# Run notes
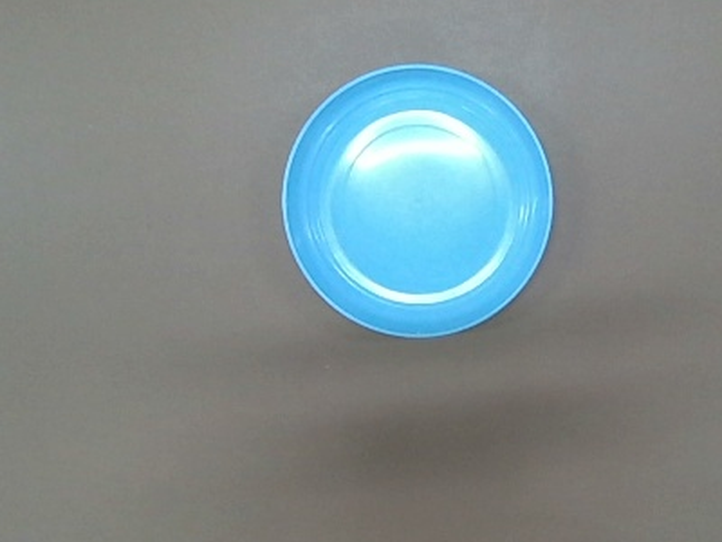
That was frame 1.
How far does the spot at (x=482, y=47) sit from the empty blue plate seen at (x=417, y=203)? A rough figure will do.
around 12 centimeters
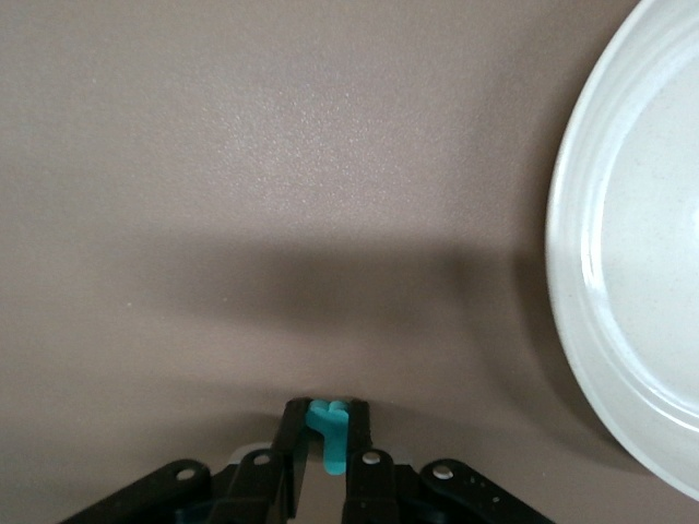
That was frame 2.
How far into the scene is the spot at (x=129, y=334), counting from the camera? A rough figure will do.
around 15 centimeters
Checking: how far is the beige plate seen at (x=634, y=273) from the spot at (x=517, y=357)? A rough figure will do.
around 5 centimeters
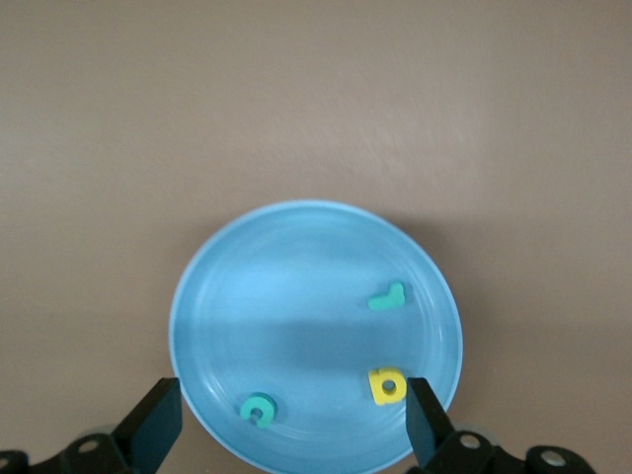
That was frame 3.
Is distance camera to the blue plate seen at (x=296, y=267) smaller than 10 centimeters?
no
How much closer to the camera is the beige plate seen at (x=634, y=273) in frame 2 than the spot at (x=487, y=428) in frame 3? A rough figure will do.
12 centimeters
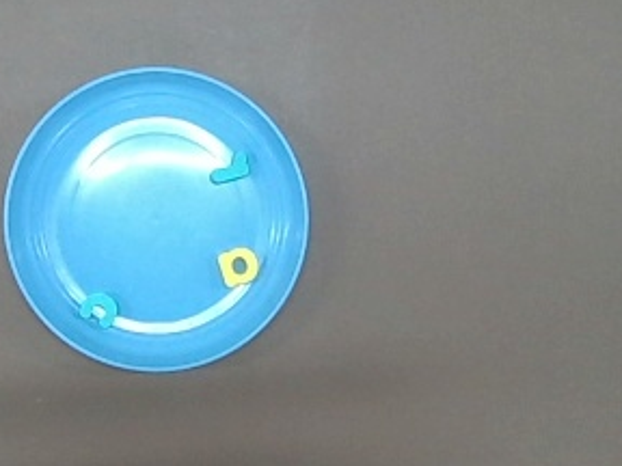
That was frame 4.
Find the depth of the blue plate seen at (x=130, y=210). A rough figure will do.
around 55 centimeters
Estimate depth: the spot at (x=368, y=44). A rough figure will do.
around 58 centimeters
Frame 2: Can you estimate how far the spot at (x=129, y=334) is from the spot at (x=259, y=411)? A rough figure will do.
around 6 centimeters
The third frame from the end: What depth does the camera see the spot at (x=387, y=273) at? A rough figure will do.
around 15 centimeters
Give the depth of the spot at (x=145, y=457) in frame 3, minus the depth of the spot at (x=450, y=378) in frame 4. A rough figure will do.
-48 centimeters
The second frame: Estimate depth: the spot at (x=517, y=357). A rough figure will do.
around 16 centimeters
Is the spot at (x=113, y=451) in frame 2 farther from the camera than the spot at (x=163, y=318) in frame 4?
no
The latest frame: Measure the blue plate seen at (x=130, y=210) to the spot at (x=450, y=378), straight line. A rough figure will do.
around 25 centimeters
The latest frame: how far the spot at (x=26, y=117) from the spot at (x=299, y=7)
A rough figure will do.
around 20 centimeters
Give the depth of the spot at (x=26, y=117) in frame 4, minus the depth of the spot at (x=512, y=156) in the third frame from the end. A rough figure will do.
39 centimeters
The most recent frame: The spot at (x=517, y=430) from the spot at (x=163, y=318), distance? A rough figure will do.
around 26 centimeters
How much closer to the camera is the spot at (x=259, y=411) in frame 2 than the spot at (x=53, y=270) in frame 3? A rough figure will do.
13 centimeters
